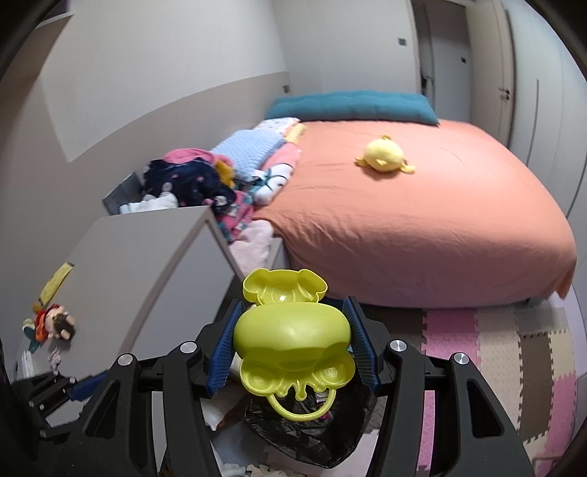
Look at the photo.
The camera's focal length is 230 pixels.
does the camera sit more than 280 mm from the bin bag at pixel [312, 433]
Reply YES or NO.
YES
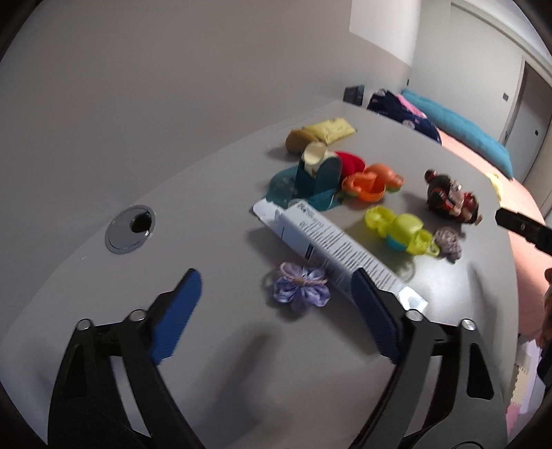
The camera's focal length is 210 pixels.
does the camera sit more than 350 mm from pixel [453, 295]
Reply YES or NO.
NO
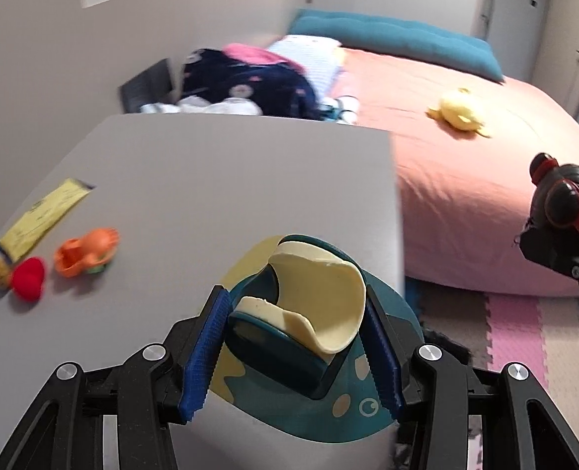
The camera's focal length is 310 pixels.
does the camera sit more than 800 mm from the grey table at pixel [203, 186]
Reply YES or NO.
NO
